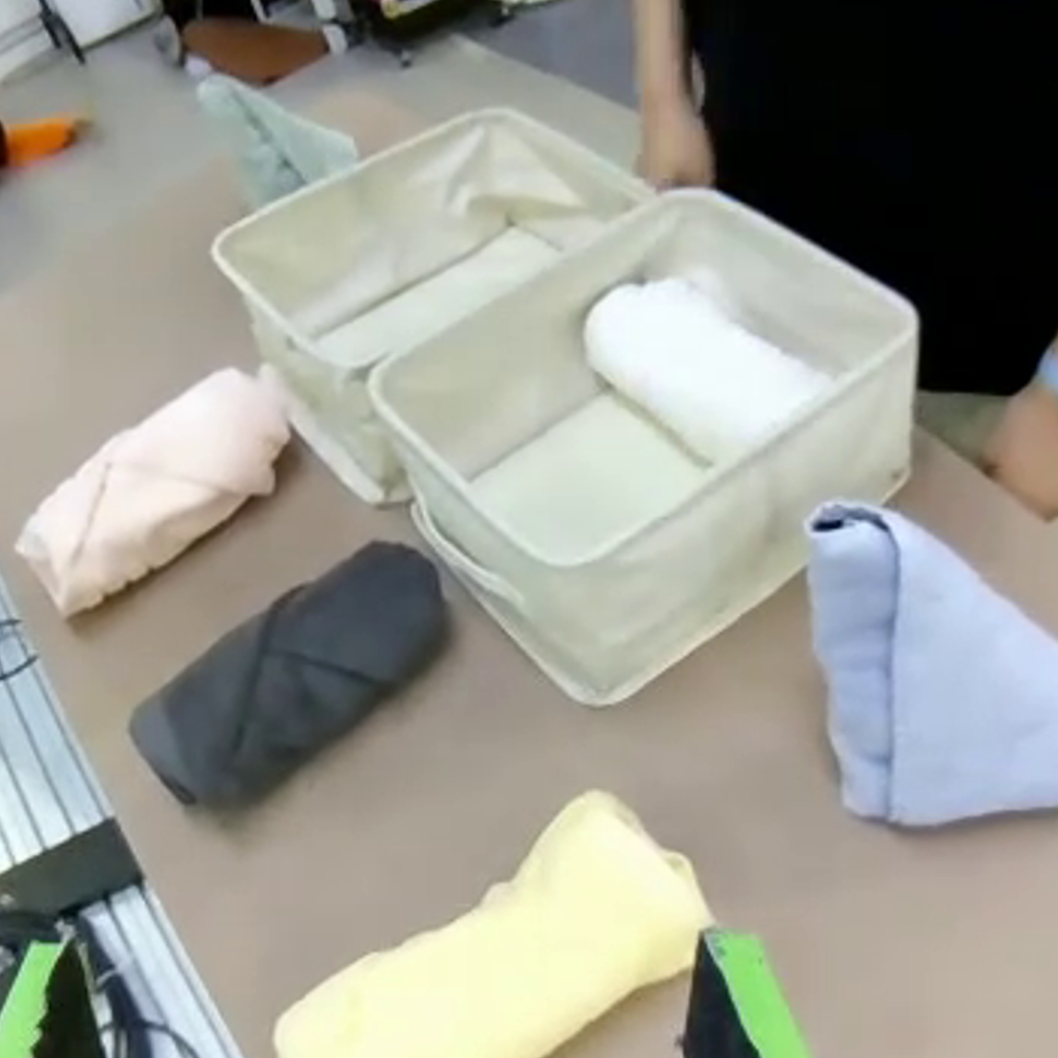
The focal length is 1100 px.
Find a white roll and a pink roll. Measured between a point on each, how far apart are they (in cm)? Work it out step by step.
White roll: at (660, 340), depth ≈ 70.2 cm
Pink roll: at (176, 476), depth ≈ 76.5 cm
Difference in the image plane ≈ 34.3 cm
Depth difference = 76.5 - 70.2 = 6.3 cm
Distance = √(difference in the image plane² + depth difference²) = √(34.3² + 6.3²) = 34.9 cm
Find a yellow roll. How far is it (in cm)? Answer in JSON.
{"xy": [412, 1035], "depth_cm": 49.8}
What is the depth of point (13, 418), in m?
0.968
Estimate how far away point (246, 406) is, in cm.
77.6
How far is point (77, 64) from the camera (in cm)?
364.0
